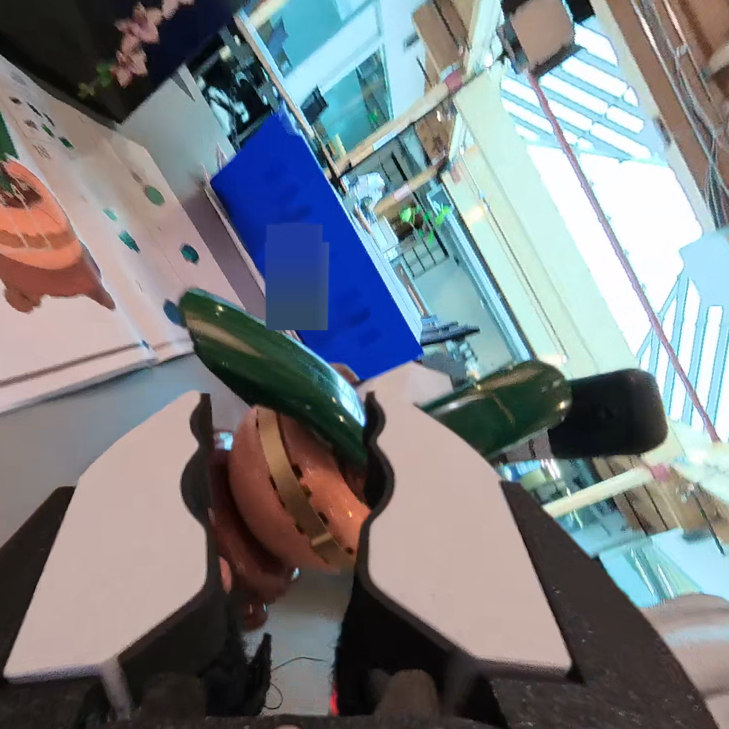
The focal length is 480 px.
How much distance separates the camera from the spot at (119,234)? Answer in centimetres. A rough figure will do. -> 26 cm
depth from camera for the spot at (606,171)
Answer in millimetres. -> 5797 mm
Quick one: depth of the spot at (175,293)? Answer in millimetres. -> 301 mm
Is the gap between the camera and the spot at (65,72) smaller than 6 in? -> no
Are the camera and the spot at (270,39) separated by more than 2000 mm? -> yes
